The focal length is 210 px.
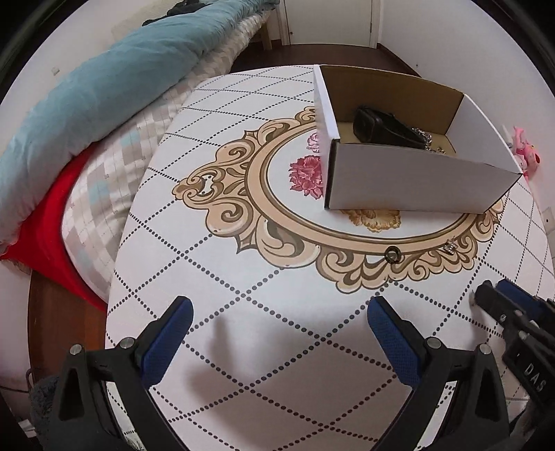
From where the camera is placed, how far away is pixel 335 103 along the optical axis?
0.180 m

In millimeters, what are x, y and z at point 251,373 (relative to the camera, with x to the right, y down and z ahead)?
(-18, 92, 120)

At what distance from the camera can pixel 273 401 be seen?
0.362ft

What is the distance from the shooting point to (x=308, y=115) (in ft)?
0.701

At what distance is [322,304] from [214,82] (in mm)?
377

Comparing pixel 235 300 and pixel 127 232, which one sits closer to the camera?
pixel 235 300

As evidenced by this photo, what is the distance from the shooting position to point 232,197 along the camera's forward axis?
0.177 meters

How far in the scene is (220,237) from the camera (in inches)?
6.44

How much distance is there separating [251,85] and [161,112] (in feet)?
0.484

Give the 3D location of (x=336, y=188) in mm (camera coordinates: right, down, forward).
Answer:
(37, -31, 134)

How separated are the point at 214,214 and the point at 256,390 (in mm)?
140

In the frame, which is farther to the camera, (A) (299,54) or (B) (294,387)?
(A) (299,54)

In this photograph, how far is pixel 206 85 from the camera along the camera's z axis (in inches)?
11.32

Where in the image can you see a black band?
(386, 254)

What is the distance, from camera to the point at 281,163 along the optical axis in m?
0.187

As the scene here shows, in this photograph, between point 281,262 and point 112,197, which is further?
point 112,197

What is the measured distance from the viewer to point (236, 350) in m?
0.127

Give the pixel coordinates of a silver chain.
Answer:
(425, 138)

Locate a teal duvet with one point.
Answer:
(104, 79)

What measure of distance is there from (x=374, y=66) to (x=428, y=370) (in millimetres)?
1814
